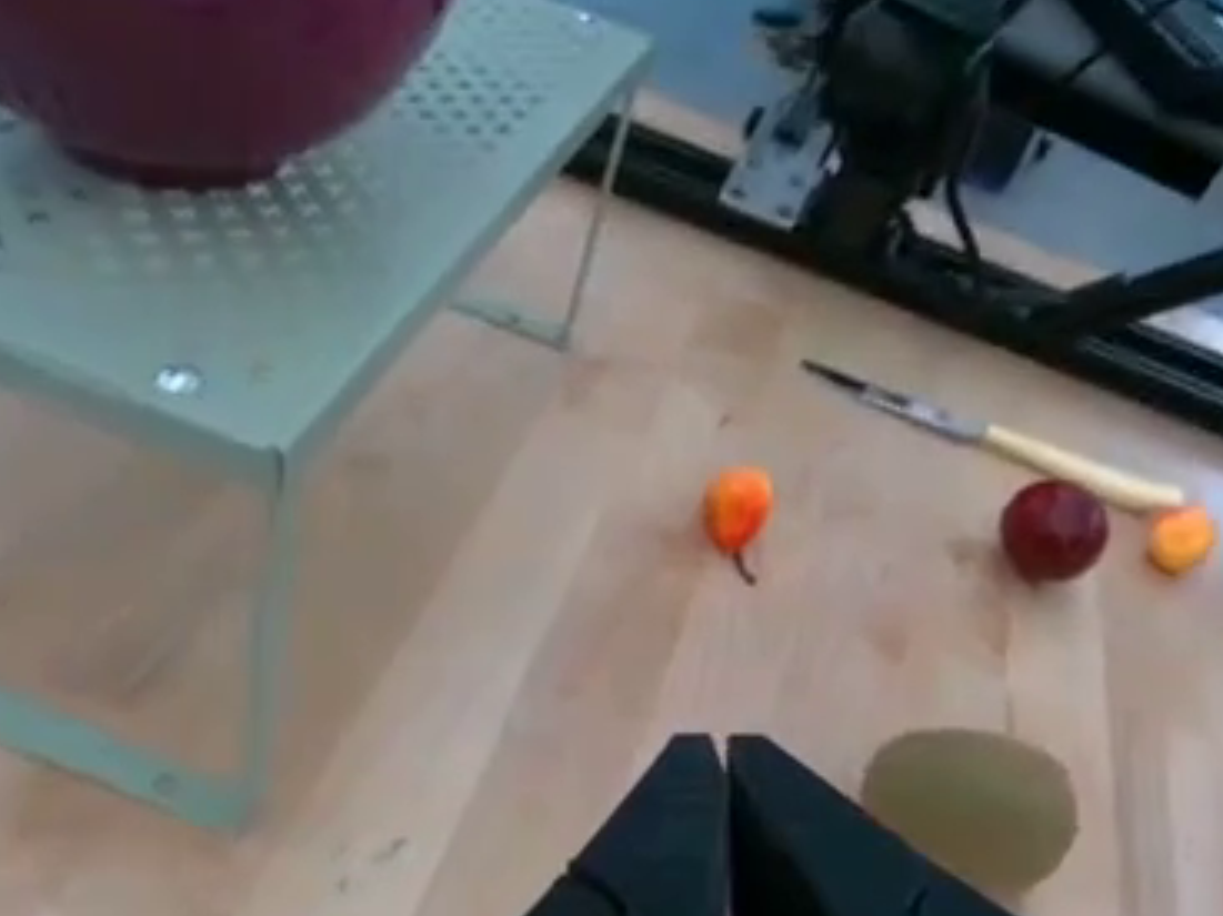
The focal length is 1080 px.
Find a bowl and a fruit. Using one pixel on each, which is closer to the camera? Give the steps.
Bowl: pixel (188, 74), depth: about 22.7 cm
Fruit: pixel (1054, 521), depth: about 49.7 cm
Depths: 22.7 < 49.7
Closer: bowl
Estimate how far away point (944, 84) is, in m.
0.60
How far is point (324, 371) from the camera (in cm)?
24.9
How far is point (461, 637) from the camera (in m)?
0.41
